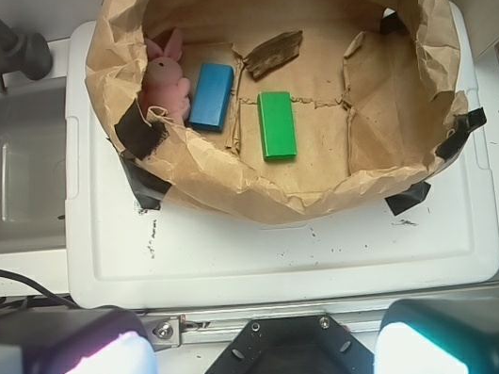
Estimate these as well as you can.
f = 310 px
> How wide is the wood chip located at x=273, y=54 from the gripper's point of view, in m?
0.027 metres
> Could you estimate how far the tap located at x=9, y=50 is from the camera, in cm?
27.9 centimetres
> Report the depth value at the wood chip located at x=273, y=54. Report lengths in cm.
29.3 centimetres
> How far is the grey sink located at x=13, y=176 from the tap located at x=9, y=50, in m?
0.128 metres
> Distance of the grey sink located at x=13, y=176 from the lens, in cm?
31.8 centimetres
